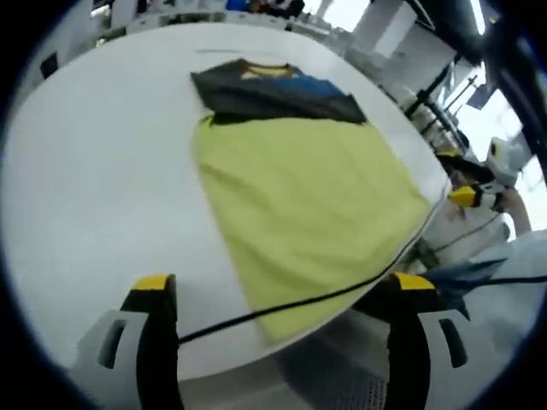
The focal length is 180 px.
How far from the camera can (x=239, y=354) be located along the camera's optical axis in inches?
4.05

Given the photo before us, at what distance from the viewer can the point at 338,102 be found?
12.90 inches

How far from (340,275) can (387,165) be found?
234 mm

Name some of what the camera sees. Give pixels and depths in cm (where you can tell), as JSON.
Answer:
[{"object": "yellow-green template cloth", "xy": [308, 196], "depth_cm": 19.3}, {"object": "big white round table", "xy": [85, 171]}, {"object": "folded dark grey garment", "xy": [273, 94], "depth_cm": 25.8}, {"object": "black cable", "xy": [304, 302]}]

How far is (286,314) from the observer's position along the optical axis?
5.14 inches

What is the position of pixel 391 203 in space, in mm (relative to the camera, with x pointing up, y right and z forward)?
(-5, 170, 242)

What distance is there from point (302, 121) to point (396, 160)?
218 mm

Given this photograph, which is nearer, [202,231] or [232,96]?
[202,231]

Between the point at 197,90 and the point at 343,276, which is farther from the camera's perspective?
the point at 197,90

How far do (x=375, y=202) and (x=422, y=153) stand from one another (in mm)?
402

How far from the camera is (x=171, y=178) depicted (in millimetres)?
153

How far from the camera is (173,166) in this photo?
159 millimetres

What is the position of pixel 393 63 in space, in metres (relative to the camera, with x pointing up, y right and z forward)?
(3.452, 2.838, 2.921)

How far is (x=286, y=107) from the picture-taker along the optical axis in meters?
0.26

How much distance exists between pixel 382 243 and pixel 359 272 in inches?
2.25

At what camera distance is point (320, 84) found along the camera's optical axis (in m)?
0.35

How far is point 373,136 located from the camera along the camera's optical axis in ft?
1.06

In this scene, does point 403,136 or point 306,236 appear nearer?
point 306,236
